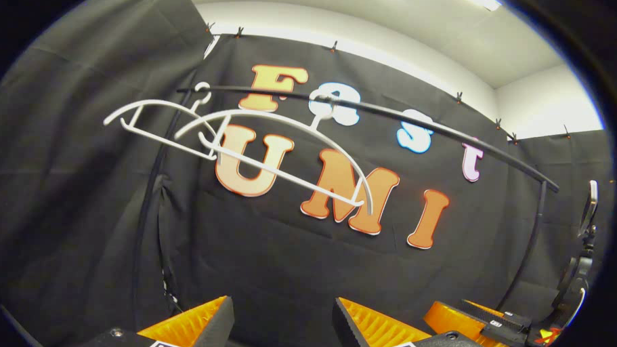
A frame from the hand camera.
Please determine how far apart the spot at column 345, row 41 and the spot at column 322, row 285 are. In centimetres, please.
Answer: approximately 147.7 cm
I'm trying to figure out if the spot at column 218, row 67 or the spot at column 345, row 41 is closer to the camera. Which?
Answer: the spot at column 218, row 67
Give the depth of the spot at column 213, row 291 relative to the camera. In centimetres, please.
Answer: approximately 80.8 cm
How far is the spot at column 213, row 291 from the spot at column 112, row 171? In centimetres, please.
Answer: approximately 75.5 cm
